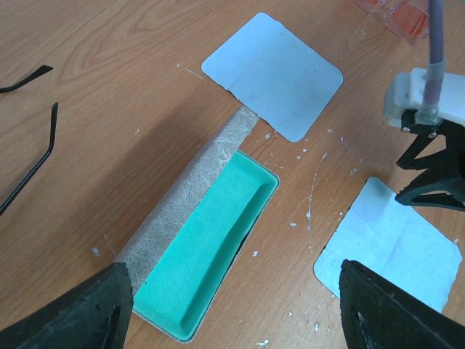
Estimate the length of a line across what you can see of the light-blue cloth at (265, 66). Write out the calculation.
Real size ~ 14.0 cm
Edge pixels: (230, 38), (321, 111)
Apparent size = sqrt((321 - 230)**2 + (111 - 38)**2) = 117 px
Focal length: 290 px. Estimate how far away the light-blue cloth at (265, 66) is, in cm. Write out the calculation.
Distance from the camera = focal length * real size / apparent size = 290 * 14.0 / 117 = 34.7 cm
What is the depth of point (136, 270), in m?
0.16
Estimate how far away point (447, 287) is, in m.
0.30
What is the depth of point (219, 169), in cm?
19.1
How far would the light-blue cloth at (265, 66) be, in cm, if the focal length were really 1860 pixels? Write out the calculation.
Distance from the camera = focal length * real size / apparent size = 1860 * 14.0 / 117 = 222.6 cm
